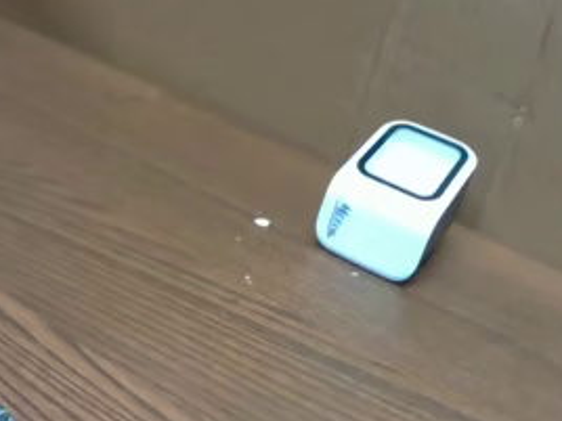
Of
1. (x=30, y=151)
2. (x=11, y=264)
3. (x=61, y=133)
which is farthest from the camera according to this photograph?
(x=61, y=133)

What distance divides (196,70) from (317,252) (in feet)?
1.115

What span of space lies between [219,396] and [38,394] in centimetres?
8.9

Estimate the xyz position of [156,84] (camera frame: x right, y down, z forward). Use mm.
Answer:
(-146, -150, 825)

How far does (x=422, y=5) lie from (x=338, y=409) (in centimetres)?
39.3

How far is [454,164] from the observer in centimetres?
54.1

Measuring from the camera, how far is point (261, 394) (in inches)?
14.96

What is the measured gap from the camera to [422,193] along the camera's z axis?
51.3cm

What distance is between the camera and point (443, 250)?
58.7 cm

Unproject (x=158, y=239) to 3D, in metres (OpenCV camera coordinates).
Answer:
(-0.087, 0.021, 0.501)

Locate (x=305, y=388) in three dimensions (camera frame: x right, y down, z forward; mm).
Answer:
(15, 101, 390)

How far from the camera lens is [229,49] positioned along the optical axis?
751 mm

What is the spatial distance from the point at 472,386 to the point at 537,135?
0.871 feet

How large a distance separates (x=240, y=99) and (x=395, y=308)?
0.360m

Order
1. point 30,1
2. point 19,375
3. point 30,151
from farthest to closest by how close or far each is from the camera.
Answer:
1. point 30,1
2. point 30,151
3. point 19,375

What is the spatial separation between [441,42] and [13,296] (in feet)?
1.370

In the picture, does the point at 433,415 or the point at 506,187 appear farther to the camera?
the point at 506,187

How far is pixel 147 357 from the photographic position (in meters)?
0.388

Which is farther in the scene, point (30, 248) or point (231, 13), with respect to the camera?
point (231, 13)

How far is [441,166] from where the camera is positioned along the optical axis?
0.541 m

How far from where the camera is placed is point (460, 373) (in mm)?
432

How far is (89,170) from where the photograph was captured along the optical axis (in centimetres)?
57.8

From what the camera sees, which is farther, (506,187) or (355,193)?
(506,187)
